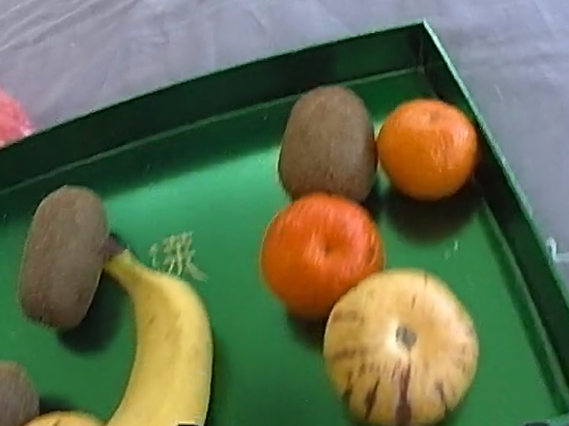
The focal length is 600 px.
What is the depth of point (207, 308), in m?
0.25
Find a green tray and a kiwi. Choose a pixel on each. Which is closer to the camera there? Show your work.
Green tray: pixel (184, 160), depth ≈ 29.6 cm
Kiwi: pixel (328, 138), depth ≈ 25.0 cm
Depths: 25.0 < 29.6
Closer: kiwi
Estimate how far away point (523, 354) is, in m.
0.22
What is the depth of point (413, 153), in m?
0.25
